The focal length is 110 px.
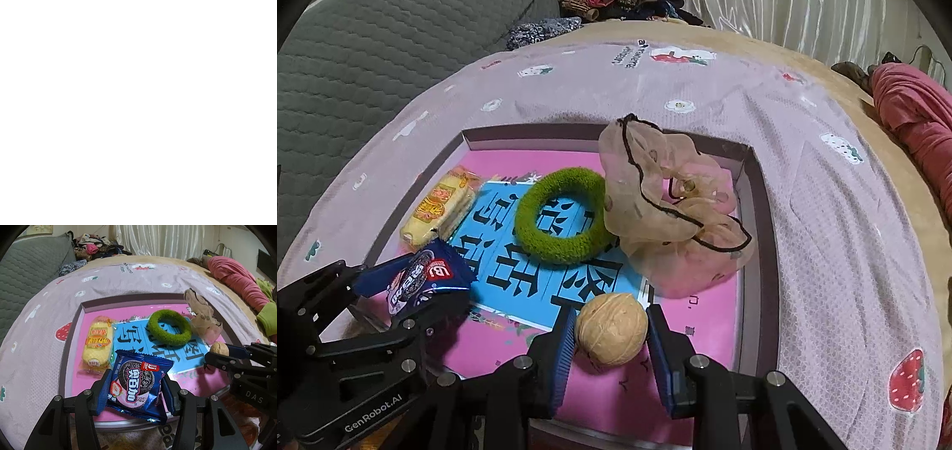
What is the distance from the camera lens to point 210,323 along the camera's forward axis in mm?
144

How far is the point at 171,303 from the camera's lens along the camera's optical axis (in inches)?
9.29

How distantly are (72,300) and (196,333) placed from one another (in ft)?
1.048

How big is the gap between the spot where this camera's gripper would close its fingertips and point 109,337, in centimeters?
6.0

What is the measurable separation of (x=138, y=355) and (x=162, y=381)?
0.127ft

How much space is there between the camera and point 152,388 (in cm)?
9.2

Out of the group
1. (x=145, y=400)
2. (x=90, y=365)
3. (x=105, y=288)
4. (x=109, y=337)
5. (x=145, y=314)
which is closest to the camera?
(x=145, y=400)

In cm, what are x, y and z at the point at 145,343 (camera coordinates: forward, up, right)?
(16.9, 0.0, 1.4)

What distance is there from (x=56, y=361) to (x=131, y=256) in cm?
129.0

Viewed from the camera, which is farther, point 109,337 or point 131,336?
point 131,336

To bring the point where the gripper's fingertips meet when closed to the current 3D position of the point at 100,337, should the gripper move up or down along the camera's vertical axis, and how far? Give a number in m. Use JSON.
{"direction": "up", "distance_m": 0.043}

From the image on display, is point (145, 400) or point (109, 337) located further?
point (109, 337)

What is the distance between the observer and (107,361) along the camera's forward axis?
130mm

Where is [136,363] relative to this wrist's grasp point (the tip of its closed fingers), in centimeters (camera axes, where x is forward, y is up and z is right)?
(-1.9, 1.4, 0.0)

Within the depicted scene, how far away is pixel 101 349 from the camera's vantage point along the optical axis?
0.133 m

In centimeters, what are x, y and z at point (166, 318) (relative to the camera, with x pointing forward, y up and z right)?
(18.9, 4.7, 5.5)

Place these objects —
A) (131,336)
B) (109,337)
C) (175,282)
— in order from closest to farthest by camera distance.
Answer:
(109,337)
(131,336)
(175,282)

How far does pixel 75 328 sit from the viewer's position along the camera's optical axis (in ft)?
0.542

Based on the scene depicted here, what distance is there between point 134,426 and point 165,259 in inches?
48.58

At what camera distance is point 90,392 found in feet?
0.241

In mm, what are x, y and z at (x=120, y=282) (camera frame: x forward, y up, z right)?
(304, 201, -53)

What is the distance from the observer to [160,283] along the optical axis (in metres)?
0.296

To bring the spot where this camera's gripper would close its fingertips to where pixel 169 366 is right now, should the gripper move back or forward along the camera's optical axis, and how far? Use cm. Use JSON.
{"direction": "back", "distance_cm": 2.0}

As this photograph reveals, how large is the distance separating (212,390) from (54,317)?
36.8 cm

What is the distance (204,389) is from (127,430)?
115 millimetres

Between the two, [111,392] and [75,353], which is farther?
[75,353]

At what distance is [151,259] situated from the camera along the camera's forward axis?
716mm
